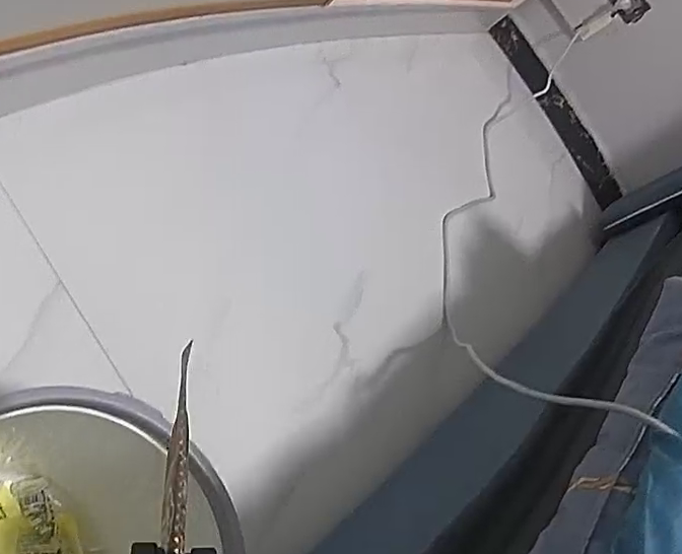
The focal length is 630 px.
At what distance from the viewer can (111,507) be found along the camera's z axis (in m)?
0.412

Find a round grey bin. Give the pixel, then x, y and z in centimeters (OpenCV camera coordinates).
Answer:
(69, 394), at (-14.2, 6.0, 30.2)

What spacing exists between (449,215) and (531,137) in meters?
0.478

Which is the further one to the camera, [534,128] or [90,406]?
[534,128]

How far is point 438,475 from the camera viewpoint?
1.908 feet

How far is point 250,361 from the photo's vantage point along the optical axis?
25.82 inches

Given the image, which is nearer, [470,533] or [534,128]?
[470,533]

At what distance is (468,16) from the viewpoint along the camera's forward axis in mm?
1257

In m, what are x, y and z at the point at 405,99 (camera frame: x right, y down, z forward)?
(0.122, -0.305, 1.054)

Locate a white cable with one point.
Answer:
(545, 397)

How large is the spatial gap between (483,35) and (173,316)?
1.155 m

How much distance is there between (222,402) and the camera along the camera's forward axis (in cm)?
61.6

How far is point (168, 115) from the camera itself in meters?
0.719

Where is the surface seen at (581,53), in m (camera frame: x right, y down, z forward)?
(0.584, -0.536, 1.336)

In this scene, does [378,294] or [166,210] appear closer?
[166,210]

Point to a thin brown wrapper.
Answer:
(178, 463)

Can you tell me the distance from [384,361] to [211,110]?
378 mm

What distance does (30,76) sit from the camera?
548 mm

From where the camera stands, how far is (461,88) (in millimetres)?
1210

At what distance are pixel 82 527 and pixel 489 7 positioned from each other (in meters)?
1.263
